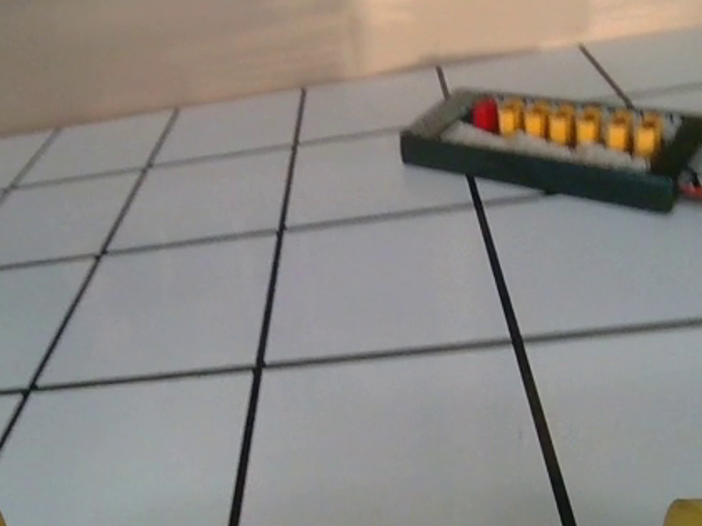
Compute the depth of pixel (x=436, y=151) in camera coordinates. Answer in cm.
~35.9 centimetres
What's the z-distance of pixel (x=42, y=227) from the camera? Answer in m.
~0.385 metres
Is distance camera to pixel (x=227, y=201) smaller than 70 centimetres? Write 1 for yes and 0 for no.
1
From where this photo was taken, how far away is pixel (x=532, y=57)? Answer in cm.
~47.7 centimetres
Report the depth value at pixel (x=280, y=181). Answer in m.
~0.385 metres
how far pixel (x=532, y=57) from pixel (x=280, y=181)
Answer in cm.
~21.5 centimetres
